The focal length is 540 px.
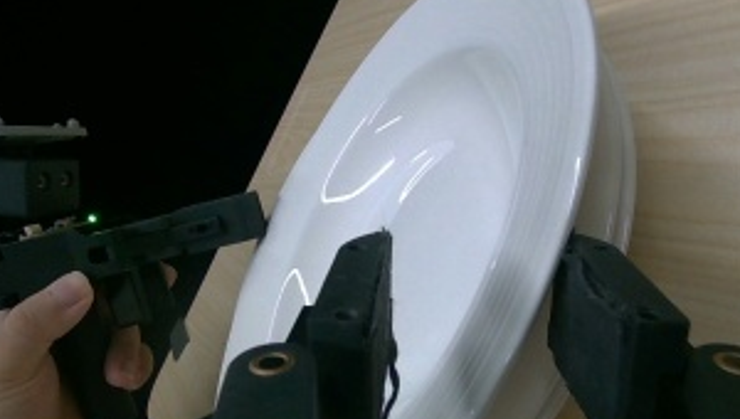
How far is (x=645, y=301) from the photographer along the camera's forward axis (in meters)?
0.069

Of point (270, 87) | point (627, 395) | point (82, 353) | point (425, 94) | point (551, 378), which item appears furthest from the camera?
point (270, 87)

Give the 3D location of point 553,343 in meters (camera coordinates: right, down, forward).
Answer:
(0.032, 0.024, 0.090)

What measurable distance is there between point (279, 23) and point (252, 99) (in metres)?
0.089

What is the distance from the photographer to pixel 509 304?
0.307ft

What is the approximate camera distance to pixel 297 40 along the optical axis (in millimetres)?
626

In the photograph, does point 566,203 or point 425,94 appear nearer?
point 566,203

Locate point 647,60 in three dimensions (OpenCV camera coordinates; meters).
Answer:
(0.101, -0.055, 0.188)

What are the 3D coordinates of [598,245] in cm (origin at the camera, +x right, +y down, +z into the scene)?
(3.9, 0.6, 8.9)

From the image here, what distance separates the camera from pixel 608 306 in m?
0.071

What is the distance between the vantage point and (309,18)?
2.051 ft

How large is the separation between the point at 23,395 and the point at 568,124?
261 millimetres

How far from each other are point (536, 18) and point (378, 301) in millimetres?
110

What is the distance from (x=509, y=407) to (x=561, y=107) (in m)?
0.064

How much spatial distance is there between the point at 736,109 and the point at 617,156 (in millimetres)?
68

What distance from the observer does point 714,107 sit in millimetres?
158

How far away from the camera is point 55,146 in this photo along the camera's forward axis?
30.8cm

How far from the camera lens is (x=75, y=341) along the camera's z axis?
10.63 inches

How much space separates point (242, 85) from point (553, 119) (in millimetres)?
550

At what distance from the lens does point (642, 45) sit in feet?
0.635

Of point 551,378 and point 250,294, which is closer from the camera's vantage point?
point 551,378

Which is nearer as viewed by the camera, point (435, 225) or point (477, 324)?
point (477, 324)

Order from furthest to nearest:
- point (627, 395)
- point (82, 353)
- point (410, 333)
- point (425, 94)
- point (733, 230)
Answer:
1. point (82, 353)
2. point (425, 94)
3. point (410, 333)
4. point (733, 230)
5. point (627, 395)
